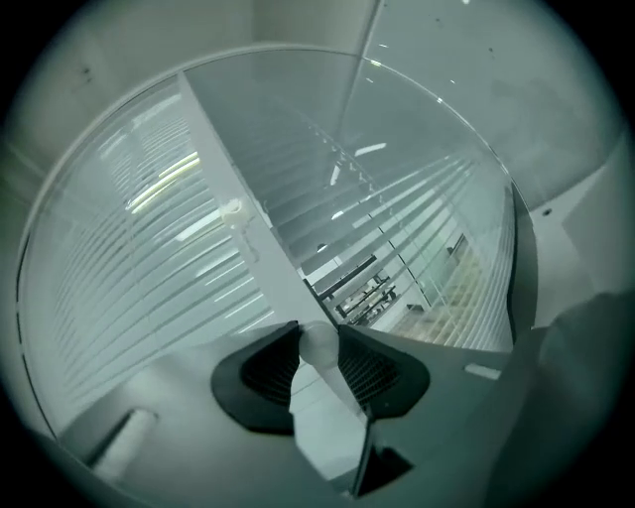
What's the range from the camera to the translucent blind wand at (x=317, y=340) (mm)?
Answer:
About 100 millimeters.
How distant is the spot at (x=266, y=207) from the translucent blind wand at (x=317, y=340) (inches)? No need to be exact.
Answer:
I get 6 inches.
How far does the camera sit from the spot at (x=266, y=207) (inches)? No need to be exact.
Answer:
Approximately 7 inches.
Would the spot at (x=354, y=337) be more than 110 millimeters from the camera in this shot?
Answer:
No
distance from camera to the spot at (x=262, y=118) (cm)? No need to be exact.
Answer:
Looks like 23 centimeters.
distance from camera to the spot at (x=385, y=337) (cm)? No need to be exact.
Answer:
Estimated at 7 centimeters.
